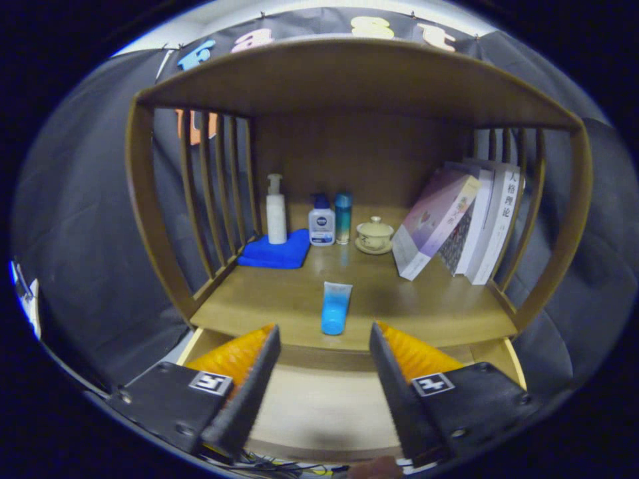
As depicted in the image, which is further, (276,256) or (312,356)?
(276,256)

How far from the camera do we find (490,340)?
20.3 centimetres

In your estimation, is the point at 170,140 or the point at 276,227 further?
the point at 170,140

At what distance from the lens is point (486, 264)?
0.31 meters

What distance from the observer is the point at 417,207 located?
1.429ft

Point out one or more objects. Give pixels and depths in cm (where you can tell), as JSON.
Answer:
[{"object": "saucer", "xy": [375, 252], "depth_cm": 45.8}, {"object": "blue squeeze tube", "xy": [336, 307], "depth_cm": 27.5}, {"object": "drawer", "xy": [318, 406]}, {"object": "folded blue cloth", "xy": [277, 253], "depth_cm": 43.6}, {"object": "small white bottle", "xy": [321, 223], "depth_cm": 48.6}, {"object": "white pump bottle", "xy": [276, 211], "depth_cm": 48.5}]

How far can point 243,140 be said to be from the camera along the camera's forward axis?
420 mm

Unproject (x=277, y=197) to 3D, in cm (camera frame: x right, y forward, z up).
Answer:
(-9.5, 47.6, 10.9)

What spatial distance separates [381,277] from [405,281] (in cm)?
4.8

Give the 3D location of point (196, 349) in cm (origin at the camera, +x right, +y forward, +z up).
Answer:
(-19.3, 24.3, -19.1)

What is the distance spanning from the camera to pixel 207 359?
84mm

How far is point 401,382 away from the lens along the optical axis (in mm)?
66

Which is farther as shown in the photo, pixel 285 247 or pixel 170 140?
pixel 170 140

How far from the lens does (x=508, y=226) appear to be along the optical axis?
0.26 metres

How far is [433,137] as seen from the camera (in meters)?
0.39

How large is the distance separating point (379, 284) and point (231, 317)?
262mm

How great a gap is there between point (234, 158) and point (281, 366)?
468mm

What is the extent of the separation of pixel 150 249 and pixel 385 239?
0.43 metres
